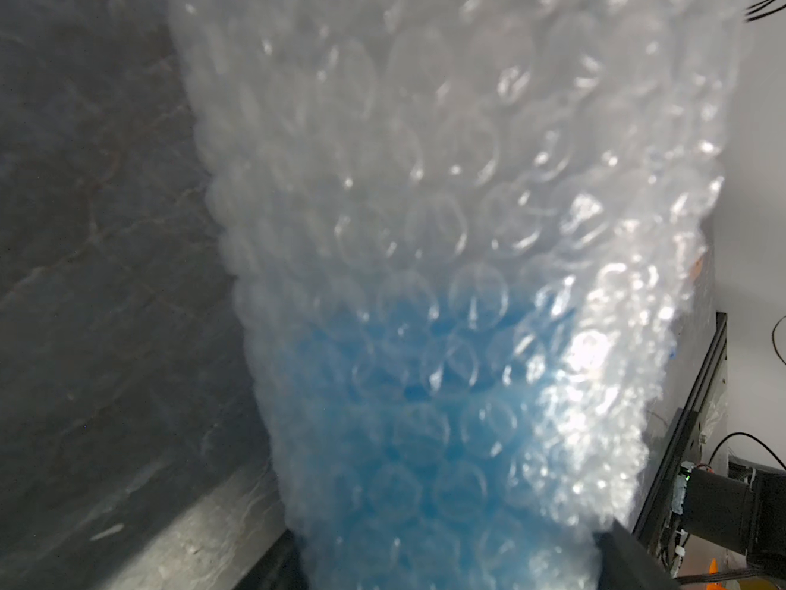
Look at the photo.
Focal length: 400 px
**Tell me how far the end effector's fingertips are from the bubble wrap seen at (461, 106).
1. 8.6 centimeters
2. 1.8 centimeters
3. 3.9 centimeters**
1.

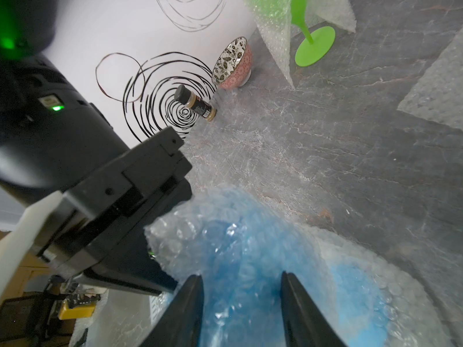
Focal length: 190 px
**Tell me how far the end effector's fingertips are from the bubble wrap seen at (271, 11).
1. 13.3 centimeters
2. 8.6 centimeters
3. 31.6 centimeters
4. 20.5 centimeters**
3.

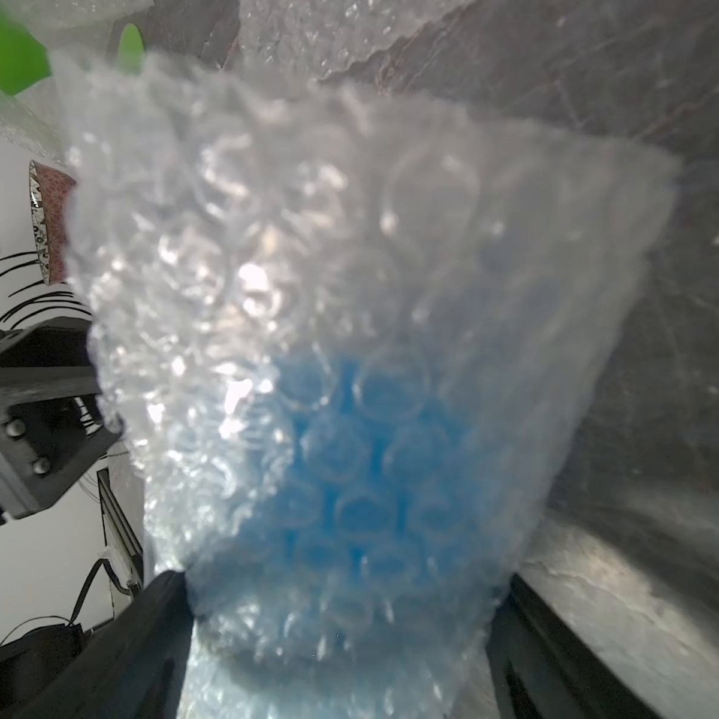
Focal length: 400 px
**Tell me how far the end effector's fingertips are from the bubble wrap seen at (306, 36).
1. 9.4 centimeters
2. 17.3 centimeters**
2.

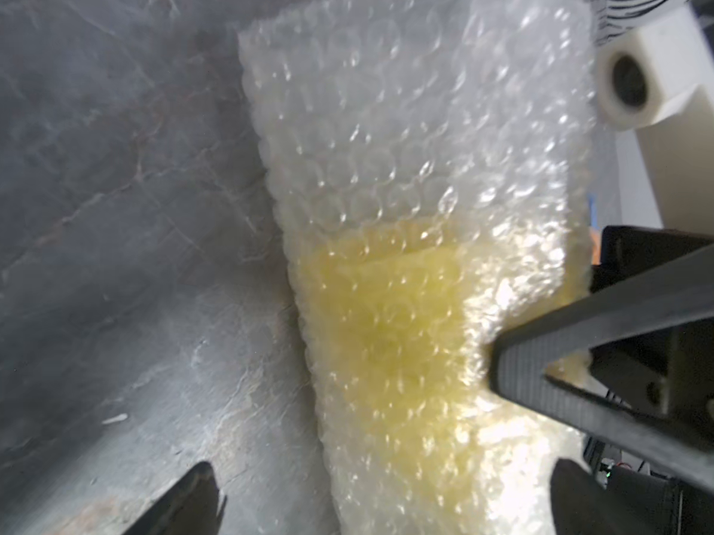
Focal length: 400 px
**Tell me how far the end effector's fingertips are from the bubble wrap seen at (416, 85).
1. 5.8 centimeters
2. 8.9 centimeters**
2.

